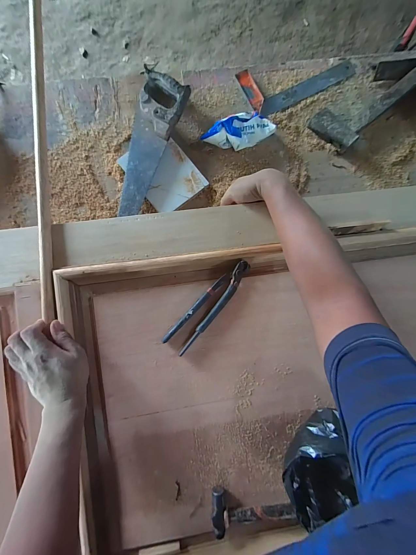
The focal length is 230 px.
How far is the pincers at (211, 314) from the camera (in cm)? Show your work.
Edges: (241, 260), (166, 343)
Physical size ≈ 21.4 cm
Apparent size = √((241 - 166)² + (343 - 260)²) = 112 px
Depth = focal length · physical size / apparent size = 230 · 21.4 / 112 = 43.9 cm
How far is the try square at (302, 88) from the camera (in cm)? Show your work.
Edges: (238, 84), (355, 73)
Physical size ≈ 29.4 cm
Apparent size = √((355 - 238)² + (84 - 73)²) = 118 px
Depth = focal length · physical size / apparent size = 230 · 29.4 / 118 = 57.3 cm
